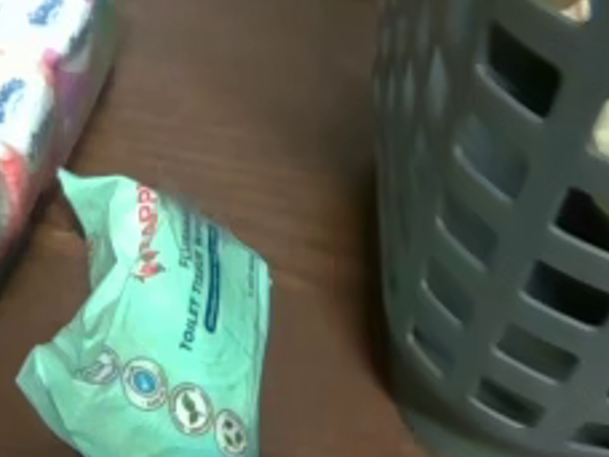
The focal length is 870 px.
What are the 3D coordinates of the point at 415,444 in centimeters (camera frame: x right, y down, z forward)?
(3.4, 7.0, 28.9)

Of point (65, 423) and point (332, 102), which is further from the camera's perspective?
point (332, 102)

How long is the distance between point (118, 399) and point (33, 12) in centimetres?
17.0

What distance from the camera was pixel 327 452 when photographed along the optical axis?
0.279 m

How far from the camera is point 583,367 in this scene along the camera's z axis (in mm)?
240

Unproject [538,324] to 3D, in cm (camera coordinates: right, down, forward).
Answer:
(5.8, 2.5, 23.3)

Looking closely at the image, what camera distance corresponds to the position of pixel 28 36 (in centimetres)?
30.9

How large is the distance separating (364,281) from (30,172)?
133 millimetres

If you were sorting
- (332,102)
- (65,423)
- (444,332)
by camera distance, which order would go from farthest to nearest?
(332,102)
(444,332)
(65,423)

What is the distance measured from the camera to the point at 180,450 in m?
0.221

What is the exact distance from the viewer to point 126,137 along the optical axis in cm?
37.5

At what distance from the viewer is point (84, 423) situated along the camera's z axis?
22.2 cm

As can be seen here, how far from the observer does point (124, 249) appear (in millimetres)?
249

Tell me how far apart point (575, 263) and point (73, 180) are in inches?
5.94

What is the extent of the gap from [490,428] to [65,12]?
0.214 metres

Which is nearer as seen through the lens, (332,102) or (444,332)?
(444,332)

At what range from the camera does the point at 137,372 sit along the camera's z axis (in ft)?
0.739

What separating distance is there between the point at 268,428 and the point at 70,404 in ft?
0.255

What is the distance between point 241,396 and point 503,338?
7.4 cm

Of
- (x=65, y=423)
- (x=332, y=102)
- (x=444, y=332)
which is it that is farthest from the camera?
(x=332, y=102)

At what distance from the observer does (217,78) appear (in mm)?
423

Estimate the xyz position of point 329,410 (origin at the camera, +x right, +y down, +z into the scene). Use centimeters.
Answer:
(0.7, 6.0, 29.1)
